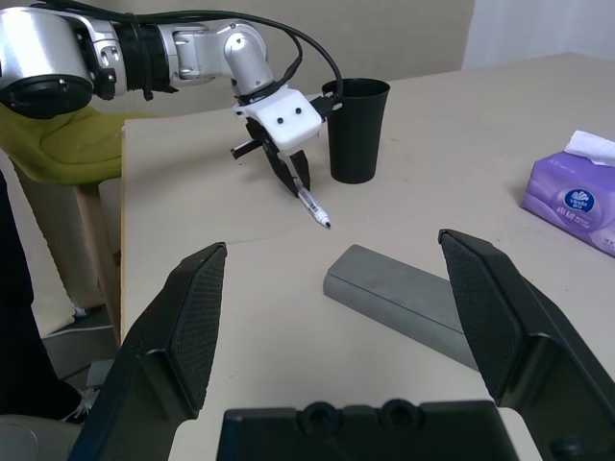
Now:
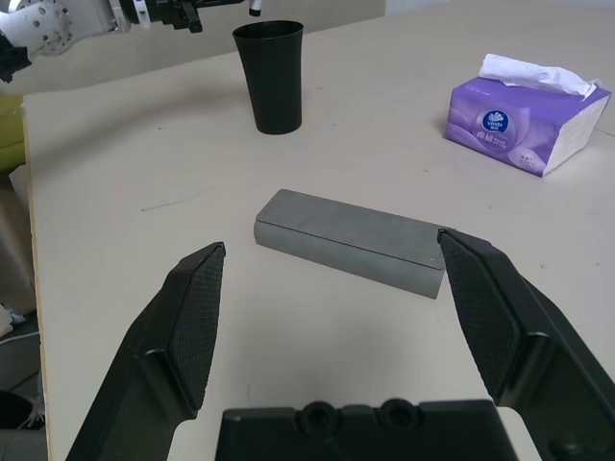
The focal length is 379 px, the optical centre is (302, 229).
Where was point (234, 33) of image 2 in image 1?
[324, 88]
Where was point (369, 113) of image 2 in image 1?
[443, 172]
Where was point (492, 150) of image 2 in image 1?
[572, 228]
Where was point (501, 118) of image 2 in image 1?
[586, 198]
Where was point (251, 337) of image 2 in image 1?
[312, 390]
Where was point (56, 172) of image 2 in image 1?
[146, 196]
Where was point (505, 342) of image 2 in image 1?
on the gripper
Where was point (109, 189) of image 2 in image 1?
[191, 219]
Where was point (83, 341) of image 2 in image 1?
hidden
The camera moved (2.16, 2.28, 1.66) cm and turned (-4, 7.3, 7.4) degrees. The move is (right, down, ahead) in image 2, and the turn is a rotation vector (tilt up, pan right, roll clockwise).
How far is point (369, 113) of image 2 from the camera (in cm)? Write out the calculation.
Match in image 1: (443, 172)
Lens distortion: small
Without the rotation = (443, 172) rotated by (4, -7.3, -7.4) degrees = (382, 133)
Shift in y = 133 - 113 = 20 px
Pixels from centre = 133 - 229 = -96 px
Depth = (focal length * move down - pixels from centre * move ahead) / shift = (379 * 2.28 - (-96) * 1.66) / 20 = (864.12 - (-159.36)) / 20 = 1023.48 / 20 = 51.2 cm
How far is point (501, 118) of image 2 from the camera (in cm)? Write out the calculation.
Match in image 1: (586, 198)
Lens distortion: small
Without the rotation = (586, 198) rotated by (4, -7.3, -7.4) degrees = (512, 144)
Shift in y = 144 - 118 = 26 px
Pixels from centre = 144 - 229 = -85 px
Depth = (focal length * move down - pixels from centre * move ahead) / shift = (379 * 2.28 - (-85) * 1.66) / 26 = (864.12 - (-141.1)) / 26 = 1005.22 / 26 = 38.7 cm
